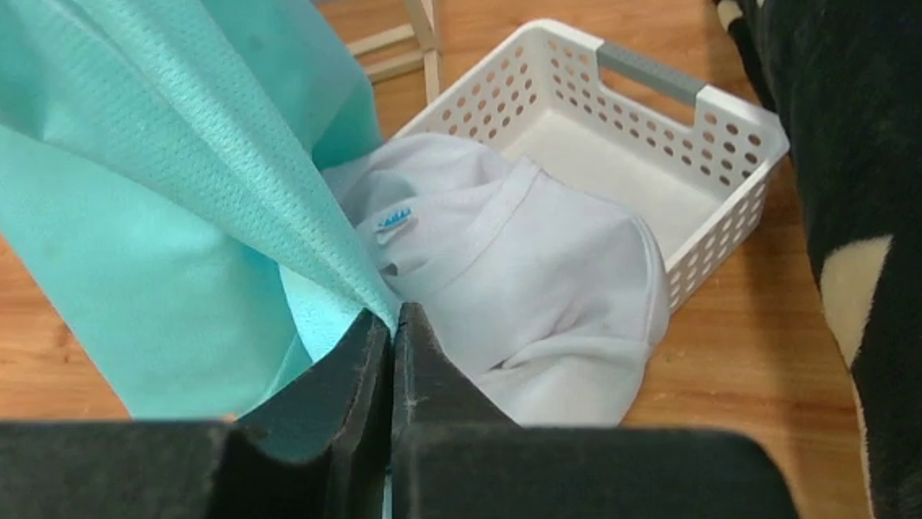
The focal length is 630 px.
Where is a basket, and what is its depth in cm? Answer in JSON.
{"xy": [537, 100], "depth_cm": 51.3}
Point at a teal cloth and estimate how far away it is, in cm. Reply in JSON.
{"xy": [147, 103], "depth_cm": 13.0}
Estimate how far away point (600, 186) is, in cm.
46.8
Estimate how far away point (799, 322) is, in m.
0.370
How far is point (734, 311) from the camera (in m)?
0.386
